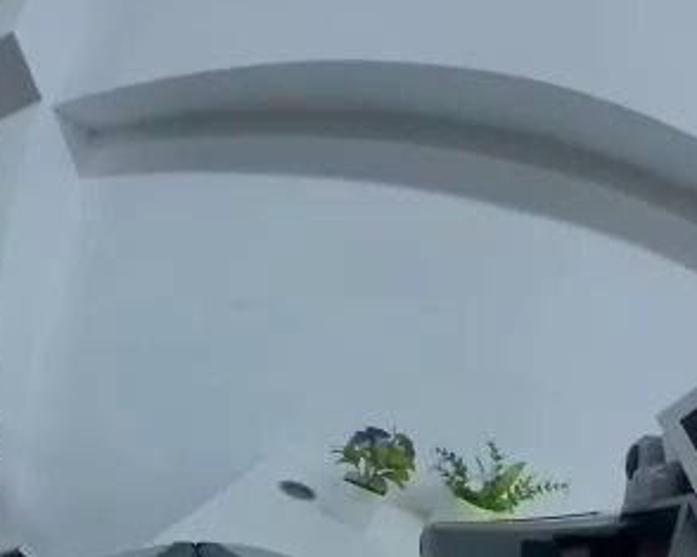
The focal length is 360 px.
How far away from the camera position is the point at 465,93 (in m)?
0.665

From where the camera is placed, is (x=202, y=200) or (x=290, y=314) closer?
(x=290, y=314)

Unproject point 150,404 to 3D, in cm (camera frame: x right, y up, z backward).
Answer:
(-42.5, -27.3, -67.1)

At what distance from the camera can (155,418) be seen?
66.2 centimetres

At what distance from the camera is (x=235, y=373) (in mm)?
676

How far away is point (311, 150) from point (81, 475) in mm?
970

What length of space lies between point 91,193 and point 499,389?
1.060 meters

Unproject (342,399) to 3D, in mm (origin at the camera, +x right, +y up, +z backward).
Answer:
(-2, -219, -654)

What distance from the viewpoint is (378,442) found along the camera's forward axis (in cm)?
49.5

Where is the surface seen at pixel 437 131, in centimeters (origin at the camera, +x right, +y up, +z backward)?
(18.5, 28.9, -76.1)

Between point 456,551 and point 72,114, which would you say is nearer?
point 456,551

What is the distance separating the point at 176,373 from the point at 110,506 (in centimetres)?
40.8

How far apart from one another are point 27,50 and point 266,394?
1.027 meters

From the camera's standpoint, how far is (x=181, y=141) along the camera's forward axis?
81.9cm

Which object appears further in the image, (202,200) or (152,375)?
(202,200)

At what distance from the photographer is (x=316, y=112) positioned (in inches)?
31.17

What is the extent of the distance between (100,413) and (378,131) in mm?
900

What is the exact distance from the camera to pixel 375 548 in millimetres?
419

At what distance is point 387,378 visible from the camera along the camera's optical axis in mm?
659

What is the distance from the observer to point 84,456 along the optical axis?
2.120ft

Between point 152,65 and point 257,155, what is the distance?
309 millimetres
